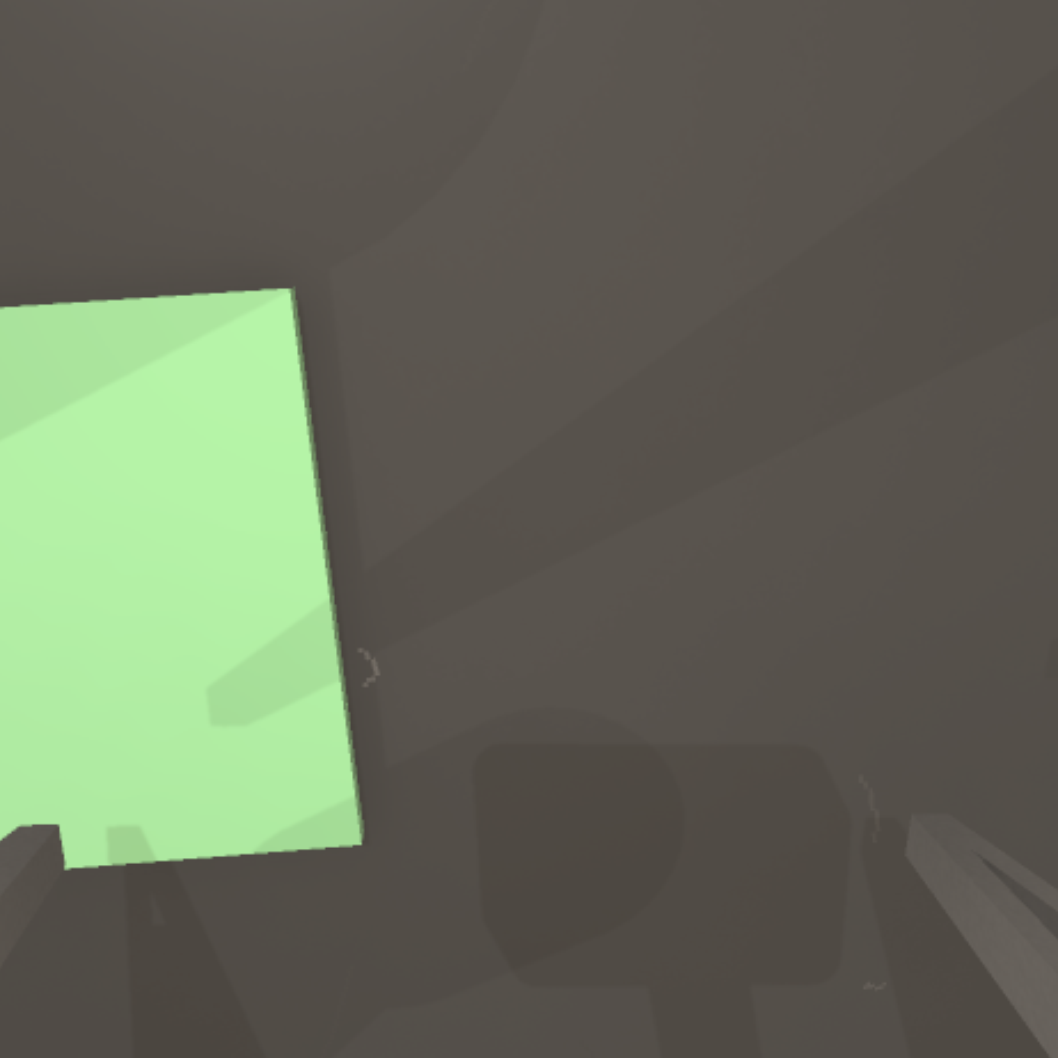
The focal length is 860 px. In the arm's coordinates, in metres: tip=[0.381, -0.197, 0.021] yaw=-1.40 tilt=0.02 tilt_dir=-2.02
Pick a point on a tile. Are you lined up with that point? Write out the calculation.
Tile: at (49, 585)
Where the gripper would land: (484, 755)
Gap right in the image ≈ -0.053 m
Gap up in the image ≈ 0.027 m
Image right, in the arm's axes = (cos(yaw), sin(yaw)) = (cos(-1.40), sin(-1.40)) = (0.170, -0.985)
Image up, in the arm's axes = (-sin(yaw), cos(yaw)) = (0.985, 0.170)
Move = gap right * image right + gap up * image up = -0.053 * (0.170, -0.985) + 0.027 * (0.985, 0.170) = (0.018, 0.057) m
New position = tip + move = (0.381, -0.197) + (0.018, 0.057) = (0.399, -0.140) m
Distance to move = sqrt(0.018^2 + 0.057^2) = 0.060 m
Lined up (within 0.02 m)? 0.060 >= 0.02, so no
